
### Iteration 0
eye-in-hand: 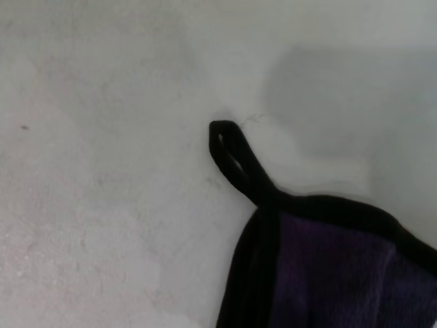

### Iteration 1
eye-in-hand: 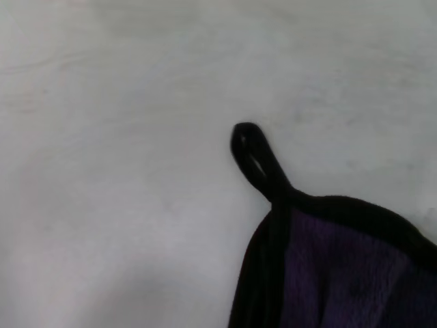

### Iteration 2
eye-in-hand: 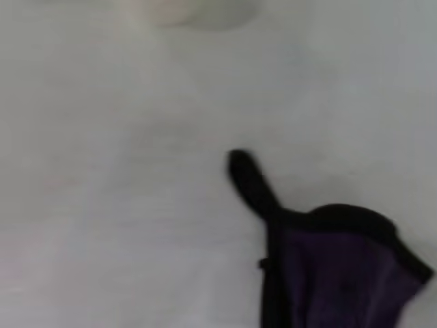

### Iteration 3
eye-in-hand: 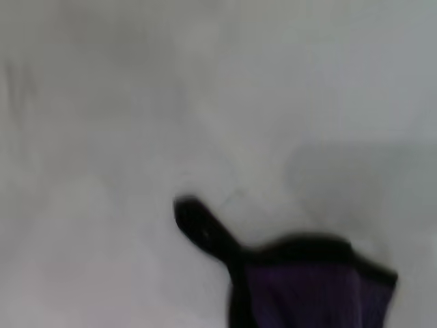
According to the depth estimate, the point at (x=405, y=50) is 23.4 centimeters from the camera.
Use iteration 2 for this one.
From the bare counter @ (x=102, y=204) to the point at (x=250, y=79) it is 11.2 centimeters.
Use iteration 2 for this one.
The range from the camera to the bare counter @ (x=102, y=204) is 22.8 centimeters.
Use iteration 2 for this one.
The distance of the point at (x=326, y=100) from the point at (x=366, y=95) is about 2.6 centimeters.
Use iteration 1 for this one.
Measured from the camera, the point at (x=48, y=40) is 26.2 centimeters away.
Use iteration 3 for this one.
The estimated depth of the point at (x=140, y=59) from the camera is 23.0 centimeters.
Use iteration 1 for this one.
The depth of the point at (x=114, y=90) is 25.6 centimeters.
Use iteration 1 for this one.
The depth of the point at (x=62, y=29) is 26.3 centimeters.
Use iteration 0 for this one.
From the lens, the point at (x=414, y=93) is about 20.1 centimeters away.
